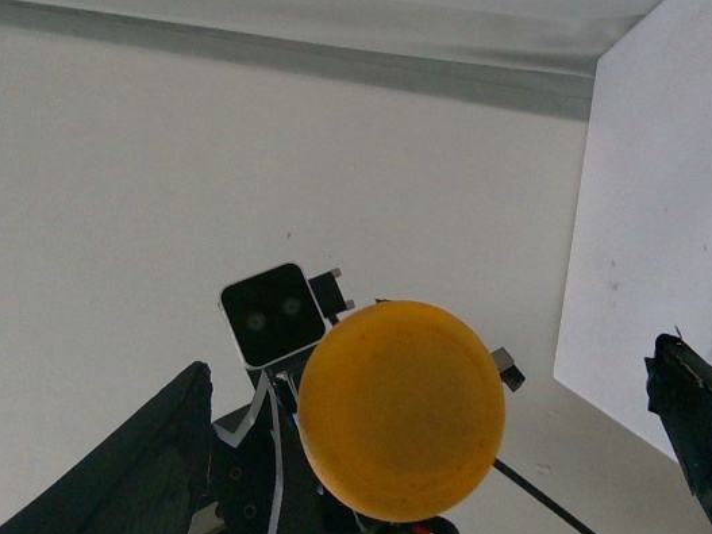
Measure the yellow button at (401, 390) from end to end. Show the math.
True size: about 3.7 cm
Opposite edges: (401, 302), (401, 521)
Size in the image = 521 - 302 = 219 px
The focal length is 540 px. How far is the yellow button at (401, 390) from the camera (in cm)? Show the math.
Distance = focal length * true size / size in the image = 540 * 3.7 / 219 = 9.1 cm
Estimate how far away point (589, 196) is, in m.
0.77
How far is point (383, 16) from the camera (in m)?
0.70
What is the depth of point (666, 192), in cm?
56.3
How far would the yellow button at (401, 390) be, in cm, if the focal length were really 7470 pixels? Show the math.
Distance = focal length * true size / size in the image = 7470 * 3.7 / 219 = 126.2 cm
